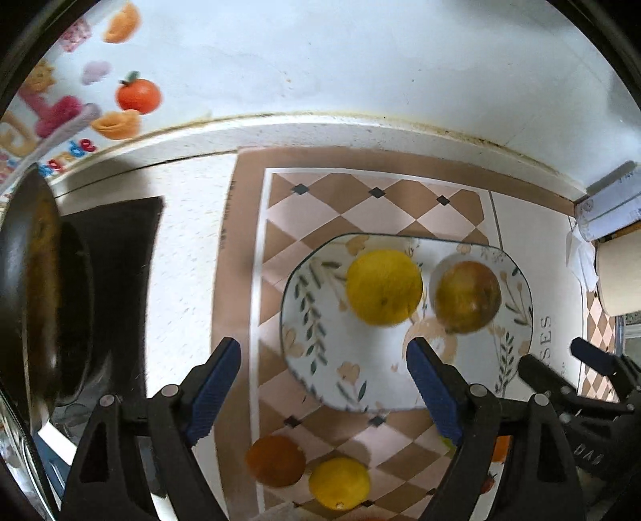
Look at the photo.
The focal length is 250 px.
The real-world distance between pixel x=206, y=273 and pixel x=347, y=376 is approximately 6.8 in.
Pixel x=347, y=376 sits 8.3 in from the camera.
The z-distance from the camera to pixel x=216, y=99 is 7.7 in.
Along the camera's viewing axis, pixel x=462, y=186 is 10.5 in out.
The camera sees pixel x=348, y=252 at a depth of 8.9 in.
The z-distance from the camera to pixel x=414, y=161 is 10.6 in.
